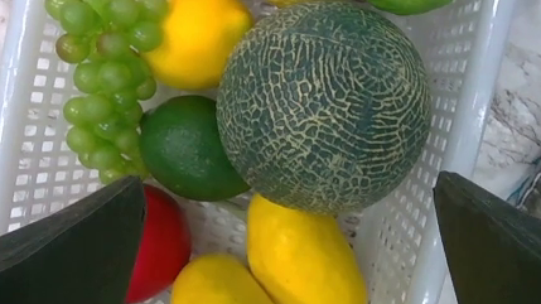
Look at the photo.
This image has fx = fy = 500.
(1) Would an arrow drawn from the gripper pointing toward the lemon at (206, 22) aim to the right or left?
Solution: left
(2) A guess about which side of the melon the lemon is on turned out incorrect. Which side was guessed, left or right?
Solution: right
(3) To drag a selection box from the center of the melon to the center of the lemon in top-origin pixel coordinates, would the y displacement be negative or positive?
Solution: negative
